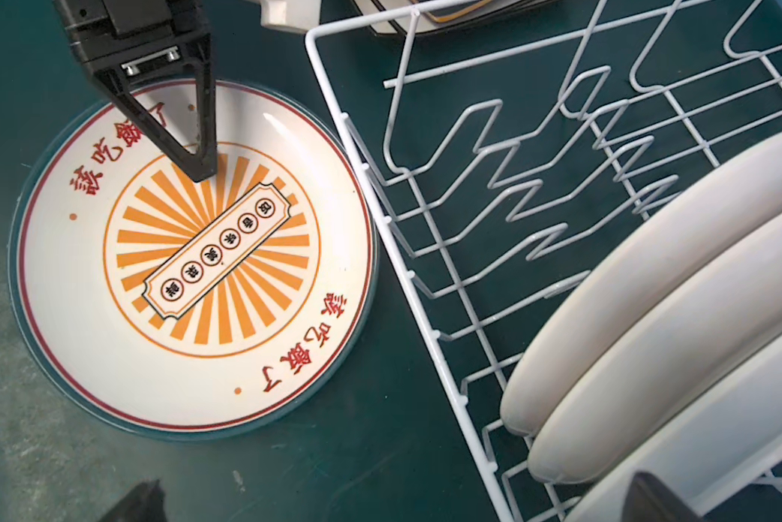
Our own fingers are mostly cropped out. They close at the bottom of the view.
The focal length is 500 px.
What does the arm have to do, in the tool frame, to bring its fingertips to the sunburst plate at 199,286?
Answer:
The gripper should go 107 mm to the left, 84 mm down and 190 mm forward.
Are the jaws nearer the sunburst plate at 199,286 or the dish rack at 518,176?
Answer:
The closer one is the sunburst plate.
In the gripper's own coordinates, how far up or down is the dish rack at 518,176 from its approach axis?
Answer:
The up/down offset of the dish rack at 518,176 from the tool axis, in the gripper's own frame, is 52 mm down.
